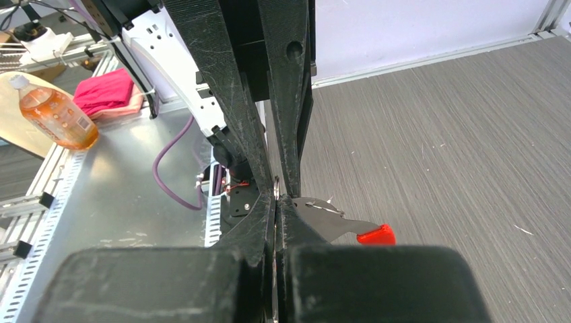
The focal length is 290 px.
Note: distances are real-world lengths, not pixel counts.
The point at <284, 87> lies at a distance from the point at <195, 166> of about 53 cm.
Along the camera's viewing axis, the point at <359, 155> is 57 cm out.
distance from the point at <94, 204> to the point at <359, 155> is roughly 57 cm
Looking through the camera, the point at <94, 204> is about 62 cm away.
